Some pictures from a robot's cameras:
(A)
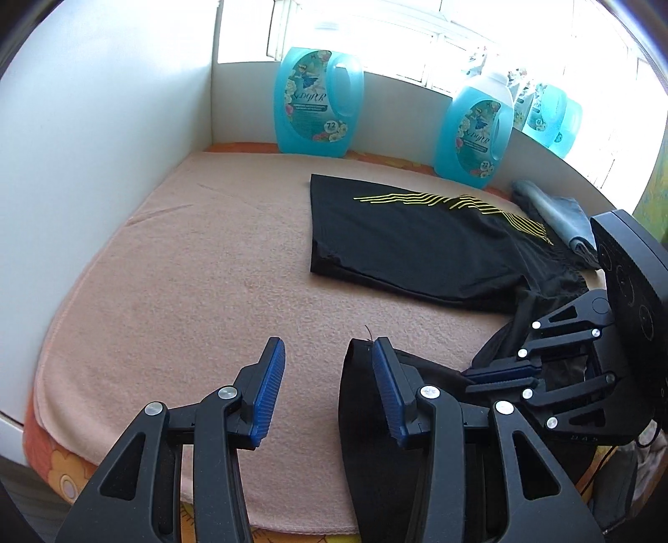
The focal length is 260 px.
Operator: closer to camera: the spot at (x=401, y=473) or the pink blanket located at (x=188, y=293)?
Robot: spot at (x=401, y=473)
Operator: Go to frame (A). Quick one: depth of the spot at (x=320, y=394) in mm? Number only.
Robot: 156
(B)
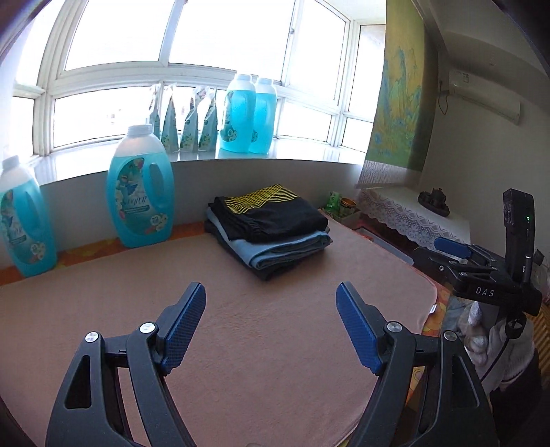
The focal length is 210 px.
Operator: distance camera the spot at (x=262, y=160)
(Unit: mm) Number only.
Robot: 633
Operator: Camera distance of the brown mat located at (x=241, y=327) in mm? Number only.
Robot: 305
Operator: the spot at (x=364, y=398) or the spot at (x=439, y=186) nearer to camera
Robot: spot at (x=364, y=398)
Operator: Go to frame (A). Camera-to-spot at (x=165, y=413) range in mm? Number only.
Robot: 61
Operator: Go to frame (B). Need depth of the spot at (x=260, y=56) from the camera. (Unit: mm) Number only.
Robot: 1130
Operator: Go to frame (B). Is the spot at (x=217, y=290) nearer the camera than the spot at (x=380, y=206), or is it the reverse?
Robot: spot at (x=217, y=290)
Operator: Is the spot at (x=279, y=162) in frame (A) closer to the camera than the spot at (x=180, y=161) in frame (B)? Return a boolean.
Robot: True
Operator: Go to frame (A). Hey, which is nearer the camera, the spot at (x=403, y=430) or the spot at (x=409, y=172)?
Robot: spot at (x=403, y=430)
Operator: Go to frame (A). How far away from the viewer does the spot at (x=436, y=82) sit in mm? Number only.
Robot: 509
